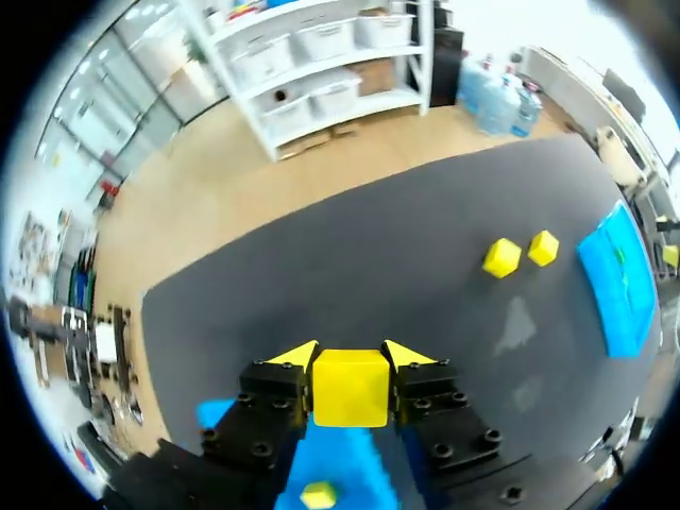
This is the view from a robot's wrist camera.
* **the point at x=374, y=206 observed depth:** 28 cm
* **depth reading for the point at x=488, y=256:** 24 cm
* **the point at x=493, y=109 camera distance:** 102 cm
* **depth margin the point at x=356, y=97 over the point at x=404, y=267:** 83 cm
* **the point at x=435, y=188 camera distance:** 28 cm
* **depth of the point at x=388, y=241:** 26 cm
